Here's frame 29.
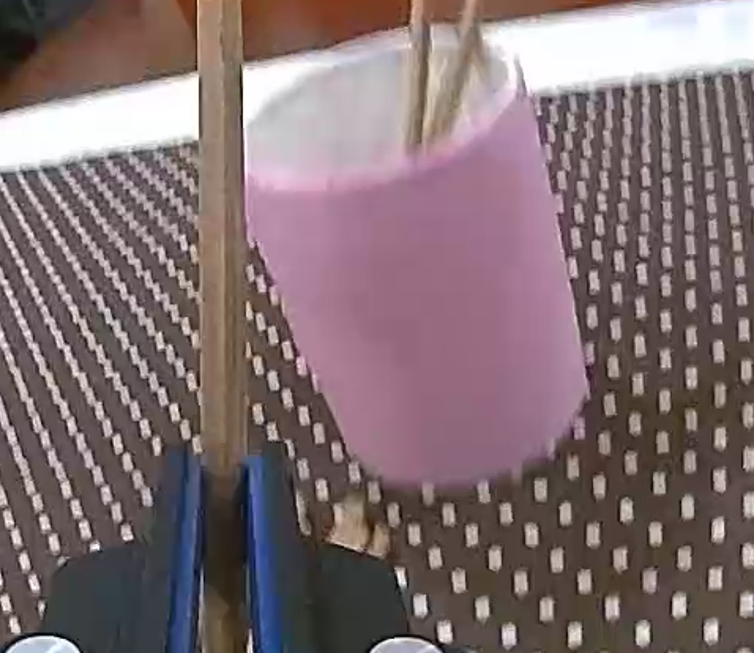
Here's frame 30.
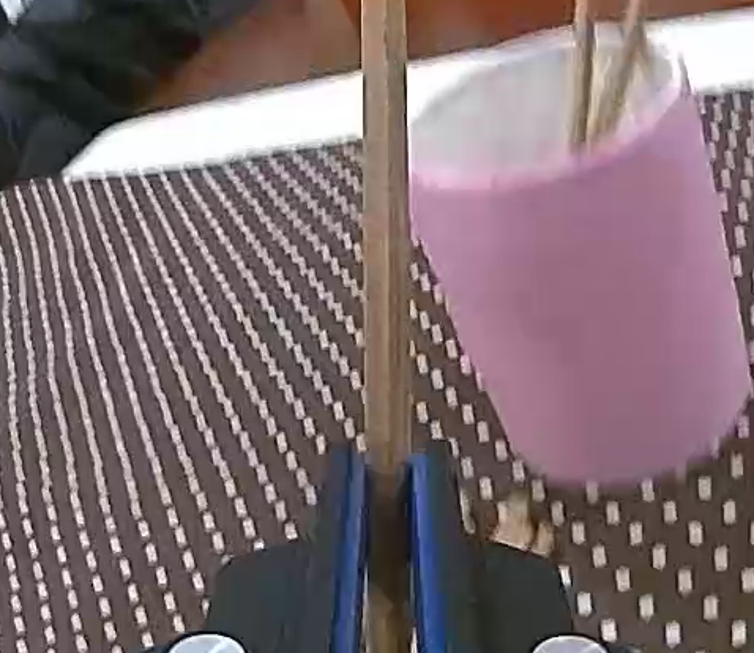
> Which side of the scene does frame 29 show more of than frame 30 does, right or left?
right
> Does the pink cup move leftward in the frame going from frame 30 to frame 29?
yes
